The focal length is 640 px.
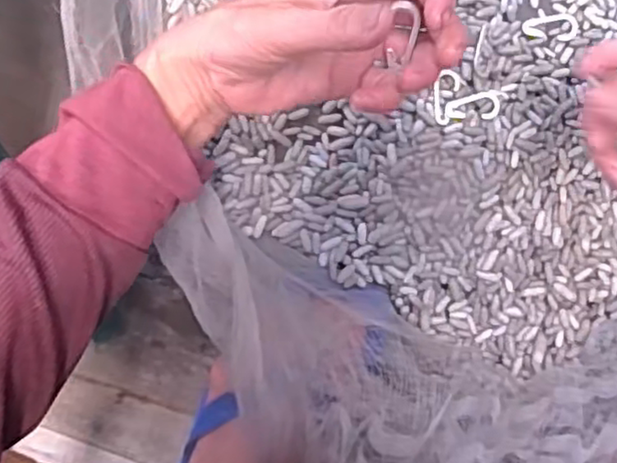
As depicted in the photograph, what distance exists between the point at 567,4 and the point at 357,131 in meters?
0.171

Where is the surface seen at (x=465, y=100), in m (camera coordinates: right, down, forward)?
(0.105, -0.087, 0.410)

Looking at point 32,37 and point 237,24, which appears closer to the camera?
point 237,24

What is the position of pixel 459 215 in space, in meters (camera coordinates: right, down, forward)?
(0.104, -0.011, 0.429)

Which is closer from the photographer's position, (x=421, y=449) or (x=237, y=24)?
(x=237, y=24)

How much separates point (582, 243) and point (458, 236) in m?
0.088

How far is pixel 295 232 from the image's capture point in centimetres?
46.1

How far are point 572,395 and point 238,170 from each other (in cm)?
26.7

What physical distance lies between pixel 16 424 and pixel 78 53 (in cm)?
19.1

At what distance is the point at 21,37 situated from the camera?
1.564 feet

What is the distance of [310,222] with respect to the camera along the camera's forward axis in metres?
0.454

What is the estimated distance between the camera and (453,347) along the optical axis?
0.470m

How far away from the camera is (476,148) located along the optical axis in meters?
0.407

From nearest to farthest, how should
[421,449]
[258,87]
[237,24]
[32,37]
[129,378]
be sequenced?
[237,24]
[258,87]
[421,449]
[32,37]
[129,378]

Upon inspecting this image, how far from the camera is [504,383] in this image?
0.468 metres

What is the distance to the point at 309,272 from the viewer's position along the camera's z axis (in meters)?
0.450

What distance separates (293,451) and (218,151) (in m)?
0.194

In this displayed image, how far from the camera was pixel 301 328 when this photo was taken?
422 millimetres

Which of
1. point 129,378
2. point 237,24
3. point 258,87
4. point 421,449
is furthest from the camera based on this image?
point 129,378

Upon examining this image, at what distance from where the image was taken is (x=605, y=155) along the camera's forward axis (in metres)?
0.299

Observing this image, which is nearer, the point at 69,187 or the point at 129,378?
the point at 69,187

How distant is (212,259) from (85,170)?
11.6cm

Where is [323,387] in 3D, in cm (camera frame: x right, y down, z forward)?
(1.3, 8.9, 40.3)
